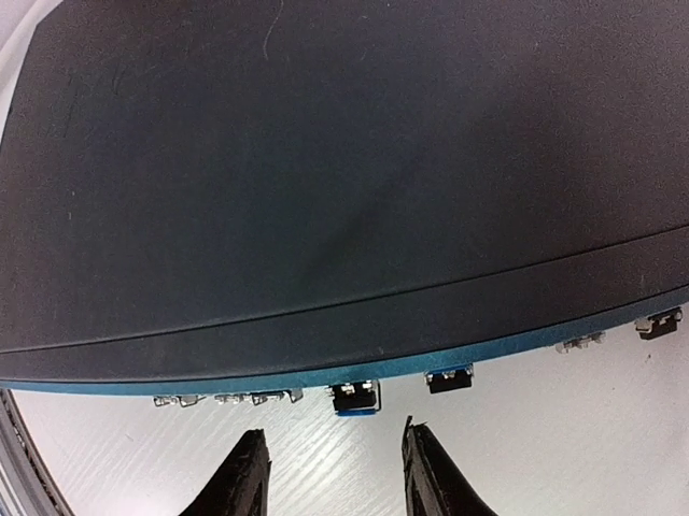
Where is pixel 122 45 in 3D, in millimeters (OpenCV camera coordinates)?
(-109, -108, 145)

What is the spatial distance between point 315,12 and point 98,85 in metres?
0.12

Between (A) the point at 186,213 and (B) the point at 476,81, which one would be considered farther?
(A) the point at 186,213

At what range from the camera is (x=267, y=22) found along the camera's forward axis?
0.12 m

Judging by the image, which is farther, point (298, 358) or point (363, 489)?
point (363, 489)

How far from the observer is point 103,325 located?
0.12 metres

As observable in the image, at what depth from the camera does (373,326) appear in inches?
3.64

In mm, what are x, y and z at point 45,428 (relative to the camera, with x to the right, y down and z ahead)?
(-205, 120, 185)

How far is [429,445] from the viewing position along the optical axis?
8.0cm

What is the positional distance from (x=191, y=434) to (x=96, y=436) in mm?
79

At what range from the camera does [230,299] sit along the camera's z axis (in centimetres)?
10.5

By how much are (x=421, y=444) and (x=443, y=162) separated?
7.2cm

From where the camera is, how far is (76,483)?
172mm

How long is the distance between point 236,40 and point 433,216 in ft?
0.33

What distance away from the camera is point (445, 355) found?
3.41 inches

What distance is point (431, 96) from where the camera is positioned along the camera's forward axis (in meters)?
0.10

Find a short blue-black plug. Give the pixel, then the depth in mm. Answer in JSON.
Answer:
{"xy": [354, 399], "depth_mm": 97}
